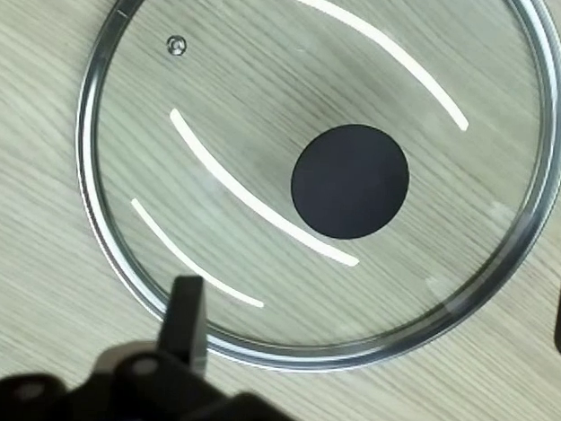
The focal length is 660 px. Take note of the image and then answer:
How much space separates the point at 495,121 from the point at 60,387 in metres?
0.331

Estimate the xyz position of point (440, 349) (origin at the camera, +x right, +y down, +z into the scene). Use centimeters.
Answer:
(10.4, 9.2, 43.3)

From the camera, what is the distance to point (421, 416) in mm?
448

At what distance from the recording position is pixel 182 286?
14.8 cm

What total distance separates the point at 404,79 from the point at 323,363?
0.598ft

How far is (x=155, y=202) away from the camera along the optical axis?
1.241 feet

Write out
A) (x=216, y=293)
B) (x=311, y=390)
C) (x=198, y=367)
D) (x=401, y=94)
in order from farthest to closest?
(x=311, y=390), (x=216, y=293), (x=401, y=94), (x=198, y=367)

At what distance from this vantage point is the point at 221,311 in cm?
40.6

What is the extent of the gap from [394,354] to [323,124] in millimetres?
154

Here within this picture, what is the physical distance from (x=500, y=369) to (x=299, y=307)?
5.77 inches

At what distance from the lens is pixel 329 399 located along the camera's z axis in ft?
1.429

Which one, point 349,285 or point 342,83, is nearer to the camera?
point 342,83

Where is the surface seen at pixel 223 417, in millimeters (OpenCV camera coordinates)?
(-8, 30, 94)

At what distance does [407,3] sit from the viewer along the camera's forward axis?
1.183ft

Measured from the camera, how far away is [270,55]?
0.360 m

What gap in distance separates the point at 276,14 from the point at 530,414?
0.319 metres

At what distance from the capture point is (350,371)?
1.412 ft

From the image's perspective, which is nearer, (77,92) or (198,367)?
(198,367)

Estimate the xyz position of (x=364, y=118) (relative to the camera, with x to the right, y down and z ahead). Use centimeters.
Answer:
(4.8, -5.2, 37.8)

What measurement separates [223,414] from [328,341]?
1.096ft

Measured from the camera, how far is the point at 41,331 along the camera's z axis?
395 millimetres

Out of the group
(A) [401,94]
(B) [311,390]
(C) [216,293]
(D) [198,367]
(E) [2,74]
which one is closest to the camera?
(D) [198,367]

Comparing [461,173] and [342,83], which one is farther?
[461,173]
